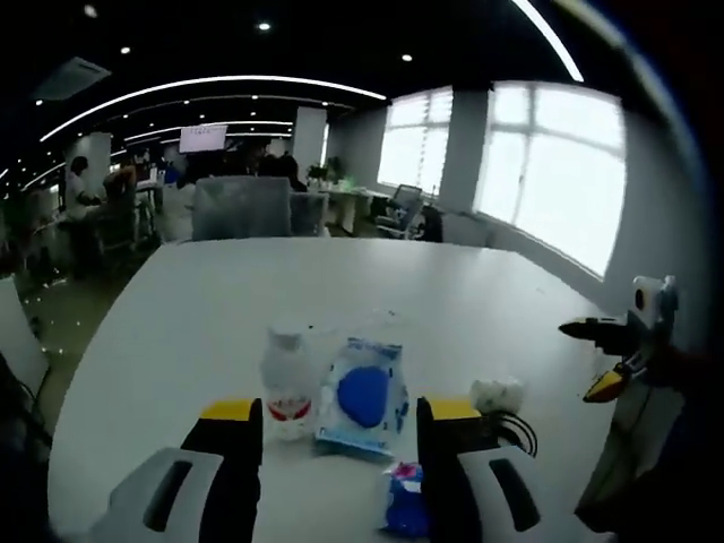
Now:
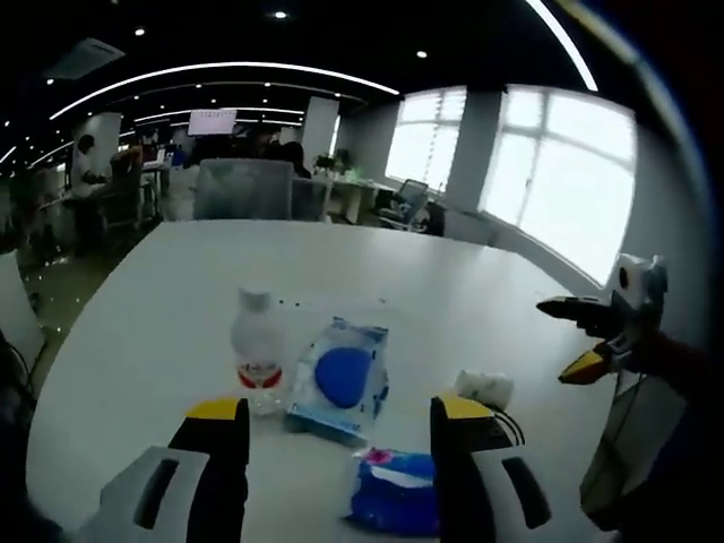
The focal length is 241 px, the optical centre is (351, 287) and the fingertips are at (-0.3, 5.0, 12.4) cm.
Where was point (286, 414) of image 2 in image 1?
[315, 439]
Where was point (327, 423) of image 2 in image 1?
[354, 444]
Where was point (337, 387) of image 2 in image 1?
[360, 407]
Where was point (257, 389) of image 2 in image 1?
[287, 421]
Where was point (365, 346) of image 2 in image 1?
[382, 365]
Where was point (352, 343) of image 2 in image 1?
[369, 362]
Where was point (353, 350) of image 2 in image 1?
[371, 369]
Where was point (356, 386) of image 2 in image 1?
[378, 404]
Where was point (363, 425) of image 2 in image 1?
[388, 442]
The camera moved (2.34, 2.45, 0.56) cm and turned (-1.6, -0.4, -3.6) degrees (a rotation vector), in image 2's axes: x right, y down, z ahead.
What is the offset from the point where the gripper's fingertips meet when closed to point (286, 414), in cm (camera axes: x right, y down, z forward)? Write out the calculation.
Match in image 1: (315, 439)
Lens distortion: large, but it mostly cancels out here
Without the rotation = (315, 439) rotated by (1.6, 0.4, 3.6) degrees = (308, 427)
Shift in x = 308 - 286 = 22 px
Pixels from centre = 308 - 351 = -43 px
Depth = (focal length · move right - pixels from centre · move ahead) / shift = (241 · 2.34 - (-43) · 0.56) / 22 = (563.94 - (-24.08)) / 22 = 588.02 / 22 = 26.7 cm
Right of the camera ≈ -8.1 cm
Down from the camera ≈ 16.0 cm
From the fingertips = (right, down, depth) - fingertips = (-8.1, 16.0, 26.7) - (-0.3, 5.0, 12.4) = (-7.8, 11.0, 14.3) cm
Would closing now pinch that exact spot? no
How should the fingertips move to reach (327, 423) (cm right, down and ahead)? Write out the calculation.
Match in image 1: (354, 444)
Lens distortion: too large to triangulate
Estimated depth ≈ 25.6 cm
Right of the camera ≈ -2.8 cm
Down from the camera ≈ 16.3 cm
From the fingertips = (right, down, depth) - fingertips = (-2.8, 16.3, 25.6) - (-0.3, 5.0, 12.4) = (-2.5, 11.3, 13.2) cm
Would closing now pinch that exact spot? no
